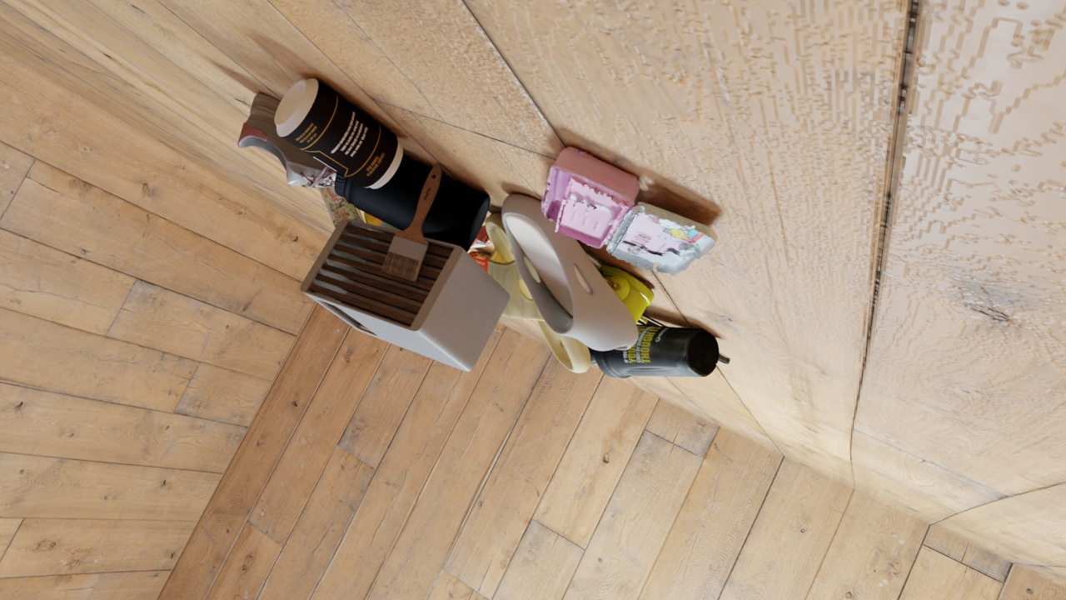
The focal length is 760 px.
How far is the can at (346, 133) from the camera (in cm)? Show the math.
Opposite edges: (282, 96), (396, 171)
True size across the view ~ 15.0 cm
Apparent size = sqrt((396 - 282)**2 + (171 - 96)**2) = 136 px
Distance from the camera = focal length * true size / apparent size = 760 * 15.0 / 136 = 83.8 cm
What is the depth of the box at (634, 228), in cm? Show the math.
Opposite edges: (548, 174), (707, 252)
True size across the view ~ 16.3 cm
Apparent size = sqrt((707 - 548)**2 + (252 - 174)**2) = 177 px
Distance from the camera = focal length * true size / apparent size = 760 * 16.3 / 177 = 70.0 cm
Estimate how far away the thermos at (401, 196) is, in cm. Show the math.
Opposite edges: (338, 176), (472, 242)
True size across the view ~ 18.7 cm
Apparent size = sqrt((472 - 338)**2 + (242 - 176)**2) = 149 px
Distance from the camera = focal length * true size / apparent size = 760 * 18.7 / 149 = 95.4 cm
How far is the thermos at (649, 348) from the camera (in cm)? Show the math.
Opposite edges: (590, 352), (719, 350)
True size across the view ~ 20.3 cm
Apparent size = sqrt((719 - 590)**2 + (352 - 350)**2) = 129 px
Distance from the camera = focal length * true size / apparent size = 760 * 20.3 / 129 = 119.6 cm
